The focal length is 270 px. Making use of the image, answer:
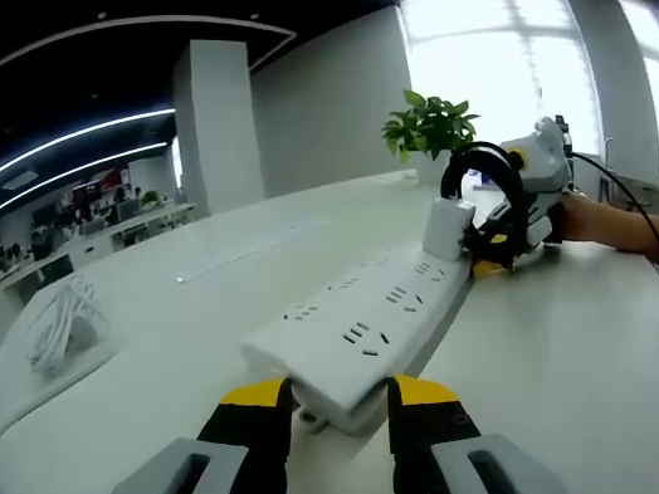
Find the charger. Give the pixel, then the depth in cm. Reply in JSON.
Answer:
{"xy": [448, 228], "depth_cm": 21.4}

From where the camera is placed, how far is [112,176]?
3.934 m

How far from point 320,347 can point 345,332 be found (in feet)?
0.055

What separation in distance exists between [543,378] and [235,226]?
646mm

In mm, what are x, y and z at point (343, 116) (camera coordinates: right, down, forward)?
(142, -1334, 2485)

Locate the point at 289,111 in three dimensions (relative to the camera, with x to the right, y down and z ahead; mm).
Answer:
(-482, -1644, 2905)

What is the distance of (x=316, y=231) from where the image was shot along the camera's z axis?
46.4cm

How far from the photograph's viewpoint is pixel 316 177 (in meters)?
2.997

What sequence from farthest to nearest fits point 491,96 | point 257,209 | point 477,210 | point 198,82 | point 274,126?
point 274,126 > point 198,82 > point 491,96 > point 257,209 > point 477,210

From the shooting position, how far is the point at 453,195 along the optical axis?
22.1cm

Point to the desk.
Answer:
(572,355)

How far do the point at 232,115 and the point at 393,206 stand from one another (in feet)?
8.064

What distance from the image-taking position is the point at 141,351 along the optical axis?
0.183 m

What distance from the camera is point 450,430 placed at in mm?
62

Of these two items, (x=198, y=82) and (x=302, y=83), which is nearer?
(x=198, y=82)

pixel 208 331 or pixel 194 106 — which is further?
pixel 194 106

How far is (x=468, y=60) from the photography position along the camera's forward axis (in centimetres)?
159.6

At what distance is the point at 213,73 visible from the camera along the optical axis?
6.870 feet

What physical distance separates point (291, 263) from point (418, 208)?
33.1 centimetres

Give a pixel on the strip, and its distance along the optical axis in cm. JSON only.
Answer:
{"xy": [365, 329], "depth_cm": 13.4}
